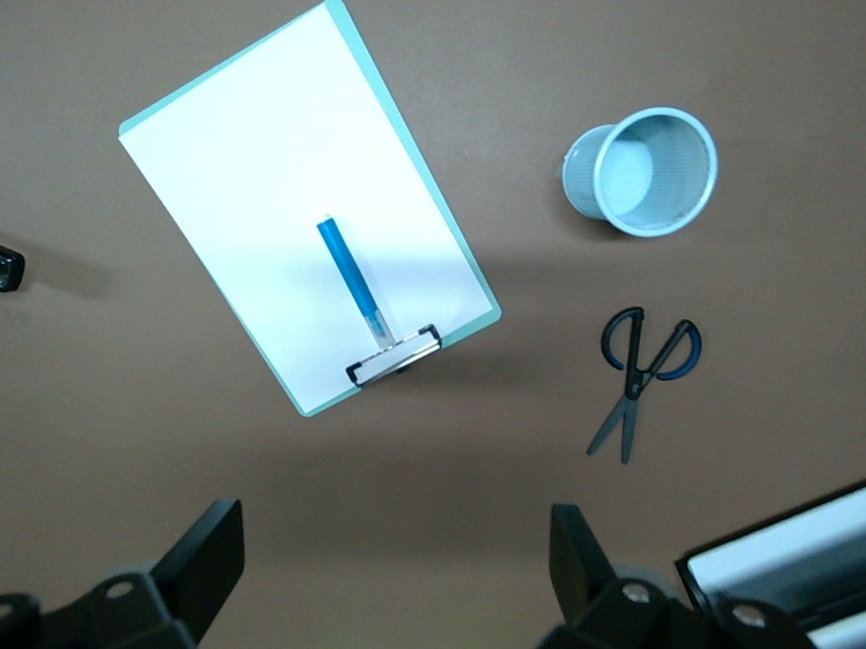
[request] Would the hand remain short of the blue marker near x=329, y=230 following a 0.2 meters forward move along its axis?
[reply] Yep
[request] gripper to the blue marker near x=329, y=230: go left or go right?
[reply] left
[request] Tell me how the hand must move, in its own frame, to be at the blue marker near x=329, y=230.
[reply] Left by 0.080 meters, up by 0.109 meters, forward by 0.314 meters
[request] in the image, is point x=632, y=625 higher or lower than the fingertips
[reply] Lower
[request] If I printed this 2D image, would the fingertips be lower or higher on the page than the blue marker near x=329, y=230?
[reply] Lower
